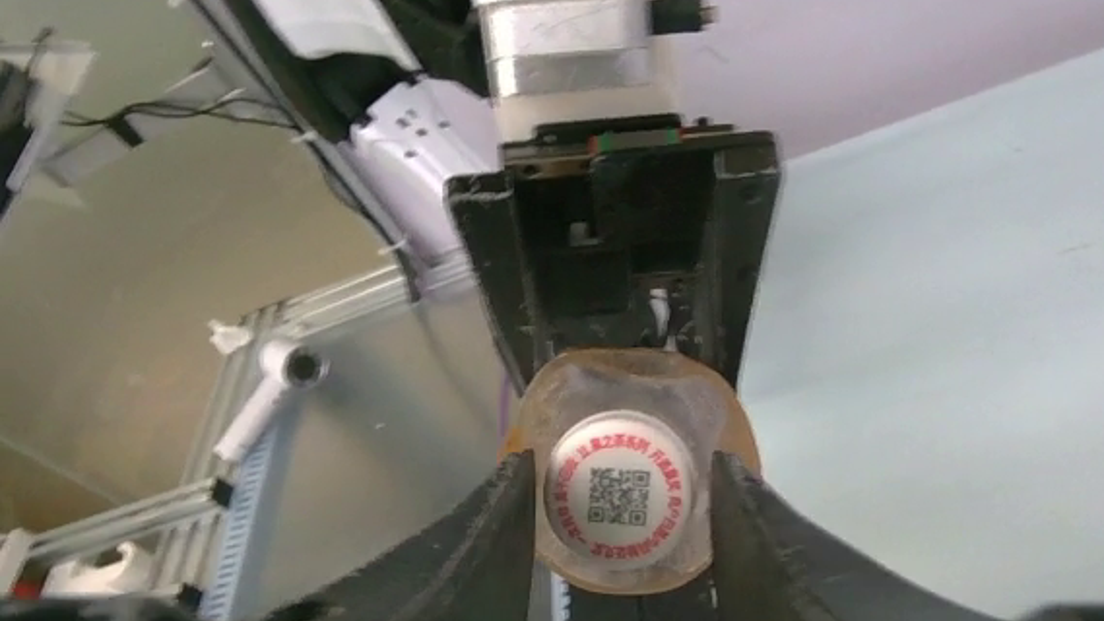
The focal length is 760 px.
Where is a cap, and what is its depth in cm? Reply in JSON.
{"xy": [617, 486], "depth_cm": 14.4}
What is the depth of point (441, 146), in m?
0.558
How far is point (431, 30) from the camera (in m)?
0.331
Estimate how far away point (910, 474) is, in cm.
55.5
